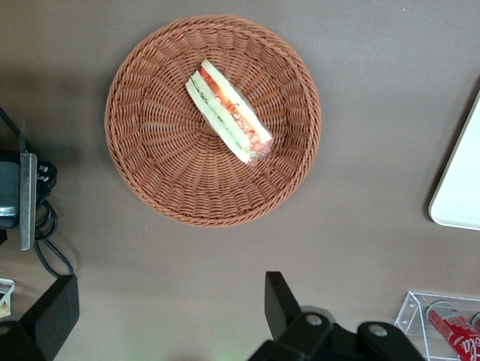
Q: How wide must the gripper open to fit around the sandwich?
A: 2.0 inches
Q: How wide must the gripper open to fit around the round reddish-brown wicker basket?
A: 11.4 inches
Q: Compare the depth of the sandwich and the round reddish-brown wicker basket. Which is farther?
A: The round reddish-brown wicker basket
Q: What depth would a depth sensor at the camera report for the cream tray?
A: 20.9 inches
